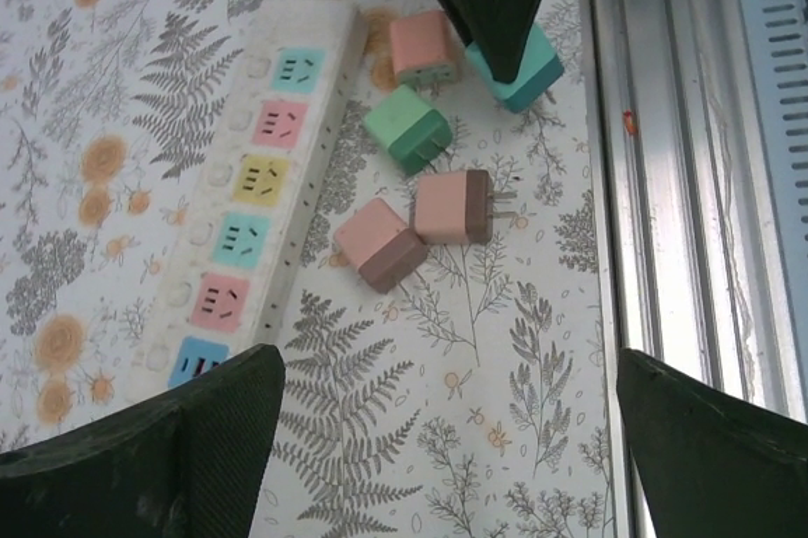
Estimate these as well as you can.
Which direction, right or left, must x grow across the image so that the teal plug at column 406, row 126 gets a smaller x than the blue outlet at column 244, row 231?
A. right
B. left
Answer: B. left
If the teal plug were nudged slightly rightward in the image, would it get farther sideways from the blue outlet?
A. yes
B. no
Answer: A. yes
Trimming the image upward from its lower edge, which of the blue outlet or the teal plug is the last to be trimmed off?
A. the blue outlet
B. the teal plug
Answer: B. the teal plug
